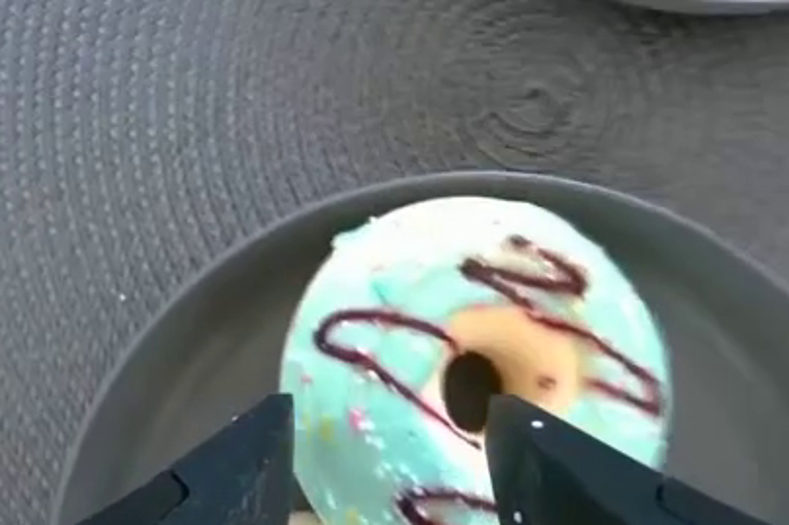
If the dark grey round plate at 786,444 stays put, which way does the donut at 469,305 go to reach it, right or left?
right
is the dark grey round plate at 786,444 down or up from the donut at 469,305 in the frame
down
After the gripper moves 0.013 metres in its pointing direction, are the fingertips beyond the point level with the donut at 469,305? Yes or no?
no
